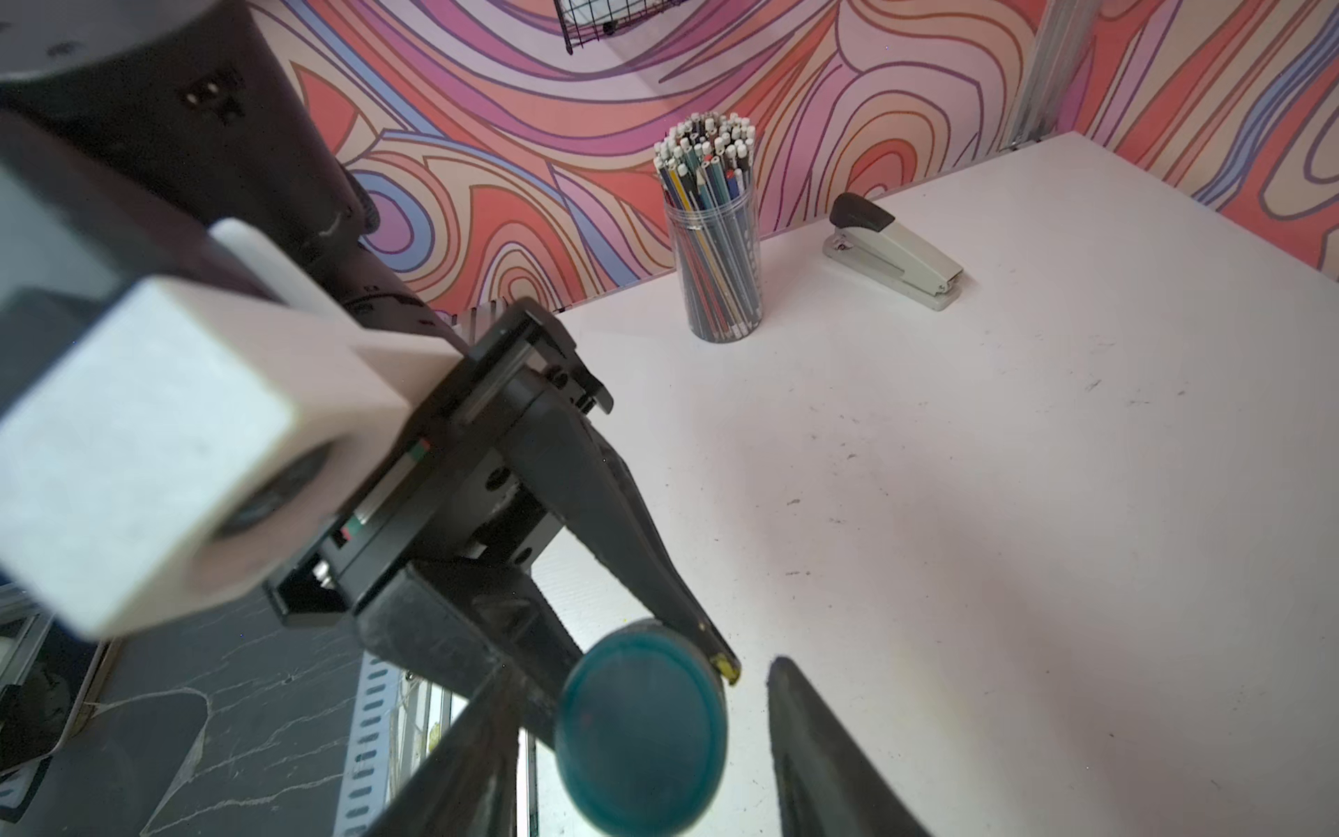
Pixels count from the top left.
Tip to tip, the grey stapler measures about 14 centimeters.
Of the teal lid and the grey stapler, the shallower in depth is the teal lid.
